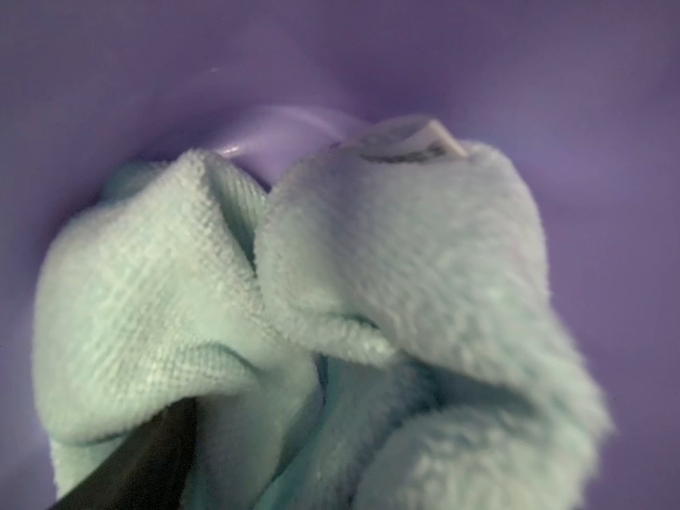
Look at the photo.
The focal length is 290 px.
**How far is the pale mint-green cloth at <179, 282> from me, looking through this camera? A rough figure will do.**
0.07 m

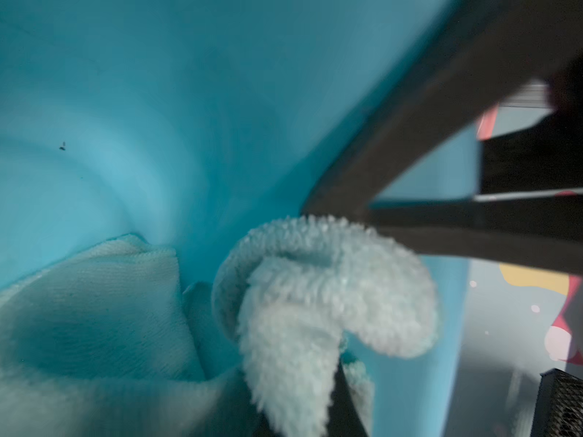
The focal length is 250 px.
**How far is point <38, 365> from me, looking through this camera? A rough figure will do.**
0.09 m

